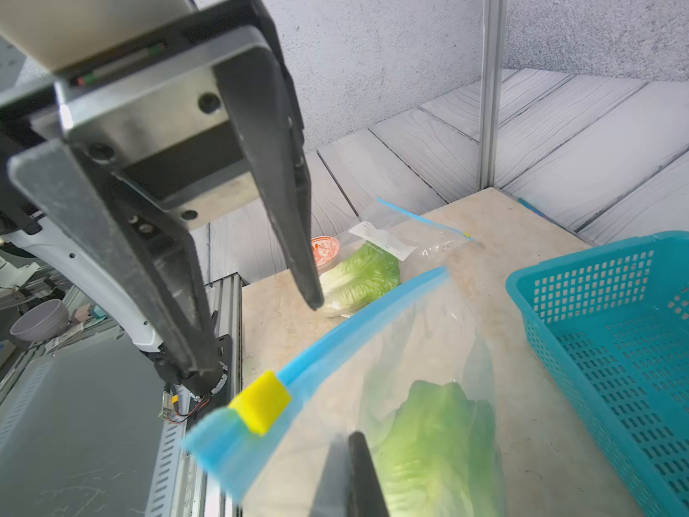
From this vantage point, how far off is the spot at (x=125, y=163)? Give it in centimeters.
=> Looks like 10.5cm.
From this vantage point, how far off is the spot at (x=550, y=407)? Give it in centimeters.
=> Looks like 35.2cm.
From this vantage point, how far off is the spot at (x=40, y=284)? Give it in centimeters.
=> Looks like 91.7cm.
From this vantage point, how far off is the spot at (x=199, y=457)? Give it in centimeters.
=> Looks like 7.3cm.
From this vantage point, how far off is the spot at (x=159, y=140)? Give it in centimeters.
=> Looks like 10.5cm.
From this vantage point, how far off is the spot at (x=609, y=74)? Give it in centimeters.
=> Looks like 45.7cm.
